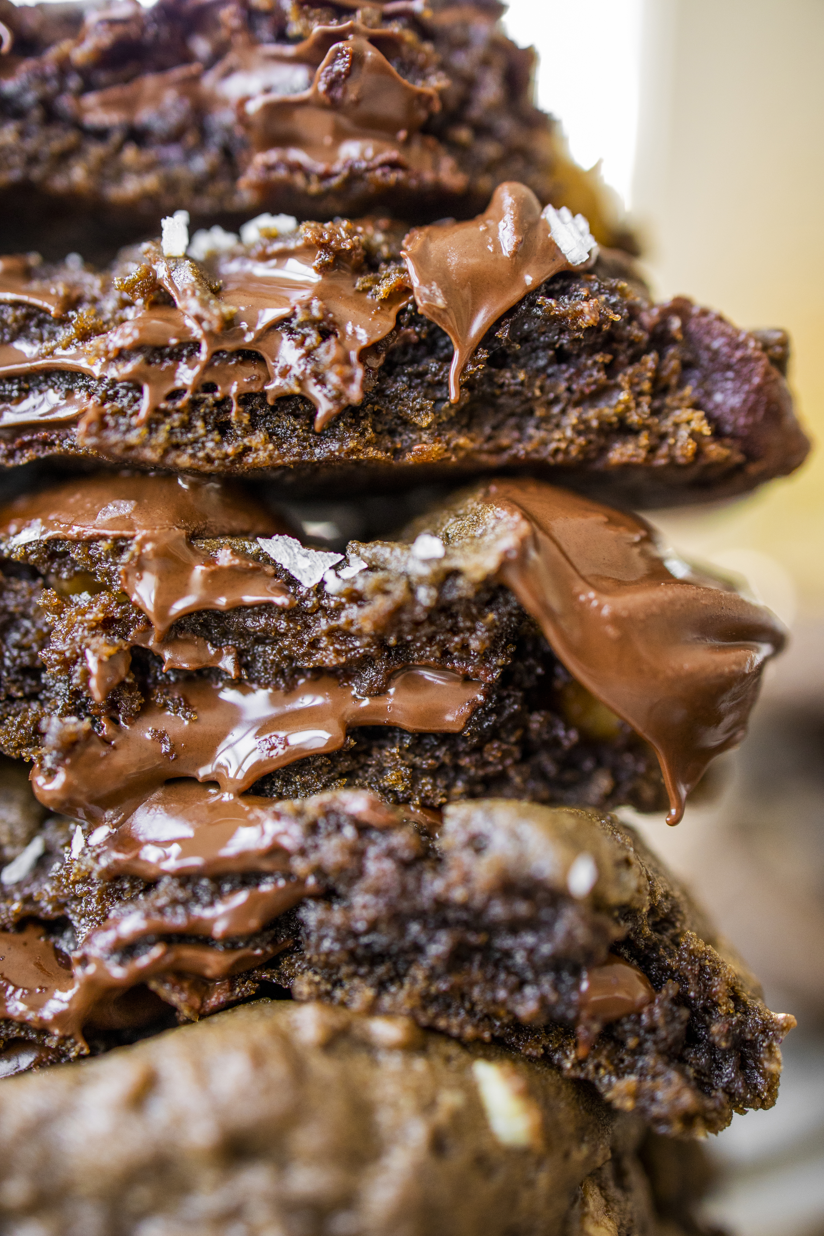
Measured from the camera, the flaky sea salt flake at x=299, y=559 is 0.063 m away.
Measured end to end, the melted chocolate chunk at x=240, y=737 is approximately 0.033 m.
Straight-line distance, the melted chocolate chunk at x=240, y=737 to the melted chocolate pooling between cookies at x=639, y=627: 0.029 m.
